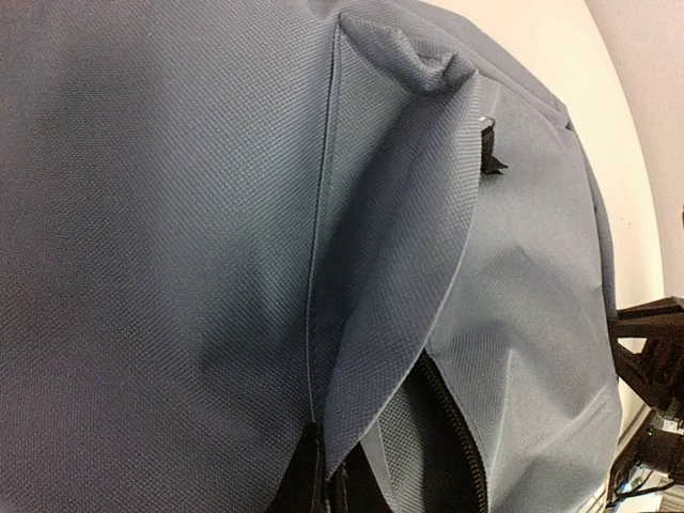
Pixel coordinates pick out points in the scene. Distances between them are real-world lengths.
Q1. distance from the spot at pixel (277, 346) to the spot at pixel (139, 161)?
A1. around 6.7 cm

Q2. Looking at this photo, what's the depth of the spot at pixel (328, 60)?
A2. around 12.1 cm

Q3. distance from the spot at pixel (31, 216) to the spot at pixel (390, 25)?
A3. around 16.8 cm

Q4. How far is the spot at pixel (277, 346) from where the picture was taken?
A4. around 9.8 cm

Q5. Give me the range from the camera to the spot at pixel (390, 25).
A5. around 15.1 cm

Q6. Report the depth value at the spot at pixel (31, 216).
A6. around 8.0 cm

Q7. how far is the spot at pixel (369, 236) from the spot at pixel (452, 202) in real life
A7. around 2.8 cm

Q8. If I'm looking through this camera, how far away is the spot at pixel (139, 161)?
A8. around 9.4 cm

